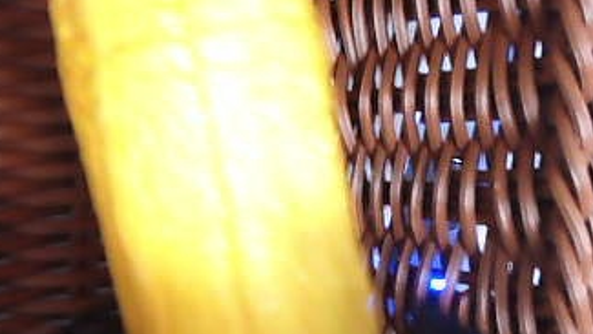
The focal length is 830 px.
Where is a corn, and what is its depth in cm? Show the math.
Pixel: (216, 179)
Edge pixels: (92, 197), (340, 142)
Apparent size = sqrt((340 - 92)^2 + (197 - 142)^2) = 254 px
True size ≈ 3.7 cm
Distance = focal length * true size / apparent size = 830 * 3.7 / 254 = 12.1 cm
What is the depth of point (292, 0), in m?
0.123
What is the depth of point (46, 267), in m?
0.187
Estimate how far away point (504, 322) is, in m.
0.181
